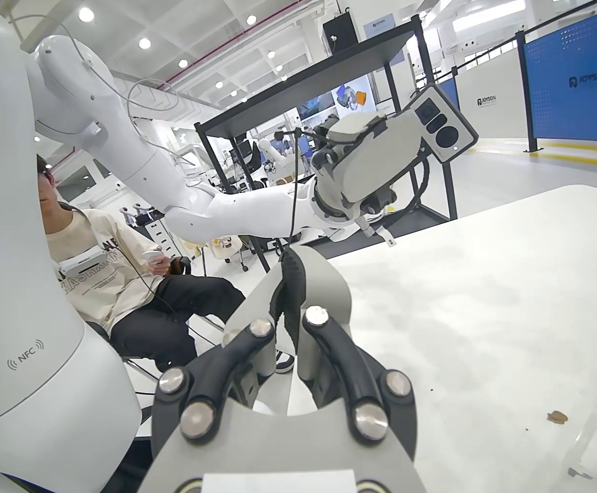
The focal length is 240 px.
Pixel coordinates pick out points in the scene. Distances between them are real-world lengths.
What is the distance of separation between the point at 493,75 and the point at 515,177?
883 mm

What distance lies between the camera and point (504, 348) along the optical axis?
240 mm

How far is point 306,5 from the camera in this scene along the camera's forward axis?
2.928 meters

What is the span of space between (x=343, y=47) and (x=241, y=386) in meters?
2.843

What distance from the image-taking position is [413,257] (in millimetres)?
424

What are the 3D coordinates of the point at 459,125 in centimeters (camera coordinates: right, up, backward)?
(14.4, 10.8, -21.0)

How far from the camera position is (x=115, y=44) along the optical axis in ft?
8.840

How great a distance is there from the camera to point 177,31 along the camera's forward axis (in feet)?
9.558

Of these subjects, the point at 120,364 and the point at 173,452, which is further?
the point at 120,364

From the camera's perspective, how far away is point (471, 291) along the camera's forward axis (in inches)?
12.52

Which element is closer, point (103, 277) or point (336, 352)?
point (336, 352)

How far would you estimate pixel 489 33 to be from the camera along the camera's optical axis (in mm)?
2886

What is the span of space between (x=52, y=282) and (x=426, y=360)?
0.436 m

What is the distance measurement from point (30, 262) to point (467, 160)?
2.696 m

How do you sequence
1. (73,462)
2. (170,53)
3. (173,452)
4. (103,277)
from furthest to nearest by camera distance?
(170,53) > (103,277) > (73,462) > (173,452)

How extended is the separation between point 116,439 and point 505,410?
0.446 metres

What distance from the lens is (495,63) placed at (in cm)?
167.0

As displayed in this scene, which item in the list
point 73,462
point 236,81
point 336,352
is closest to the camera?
point 336,352

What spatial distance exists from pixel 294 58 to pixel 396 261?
4437mm

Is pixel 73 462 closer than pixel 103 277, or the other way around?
pixel 73 462

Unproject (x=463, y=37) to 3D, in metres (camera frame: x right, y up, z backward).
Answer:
(2.217, 2.786, -2.990)

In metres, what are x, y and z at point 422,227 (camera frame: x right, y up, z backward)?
(0.396, 0.059, -0.773)

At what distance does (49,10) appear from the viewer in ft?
5.957
